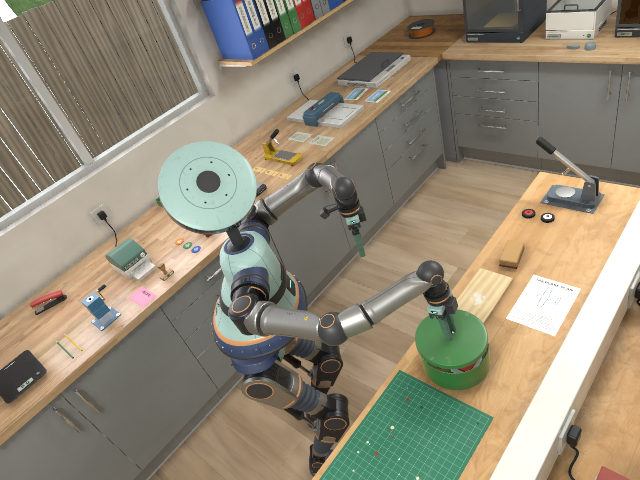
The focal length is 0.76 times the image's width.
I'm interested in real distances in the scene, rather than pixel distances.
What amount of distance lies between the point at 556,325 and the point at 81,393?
5.858 ft

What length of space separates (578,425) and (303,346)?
108.3cm

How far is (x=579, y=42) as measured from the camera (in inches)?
110.59

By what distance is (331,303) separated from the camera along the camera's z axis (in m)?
3.01

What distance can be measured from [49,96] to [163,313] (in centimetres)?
113.6

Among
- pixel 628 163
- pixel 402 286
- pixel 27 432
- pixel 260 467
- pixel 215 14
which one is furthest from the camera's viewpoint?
pixel 628 163

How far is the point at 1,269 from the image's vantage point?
7.351ft

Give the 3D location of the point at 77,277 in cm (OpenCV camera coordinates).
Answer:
(-117.6, 18.2, 236.9)

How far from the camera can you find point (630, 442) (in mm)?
1170

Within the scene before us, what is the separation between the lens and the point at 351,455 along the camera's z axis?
1328 millimetres

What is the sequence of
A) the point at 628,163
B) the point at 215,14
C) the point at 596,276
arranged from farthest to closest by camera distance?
the point at 628,163 > the point at 215,14 > the point at 596,276

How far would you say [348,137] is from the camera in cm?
273.6

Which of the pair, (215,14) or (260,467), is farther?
(215,14)

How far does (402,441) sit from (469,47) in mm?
2687

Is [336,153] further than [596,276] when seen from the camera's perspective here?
Yes

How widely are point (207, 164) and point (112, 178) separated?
52.04 inches

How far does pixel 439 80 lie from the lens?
3.41 metres

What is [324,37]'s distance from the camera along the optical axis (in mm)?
3362

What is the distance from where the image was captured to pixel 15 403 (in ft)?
6.01

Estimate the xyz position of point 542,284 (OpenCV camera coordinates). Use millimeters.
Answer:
(725, 145, 1591)

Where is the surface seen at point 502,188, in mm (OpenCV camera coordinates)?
(1270, -358, 3397)

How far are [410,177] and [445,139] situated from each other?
1.795 ft

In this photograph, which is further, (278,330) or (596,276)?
(596,276)
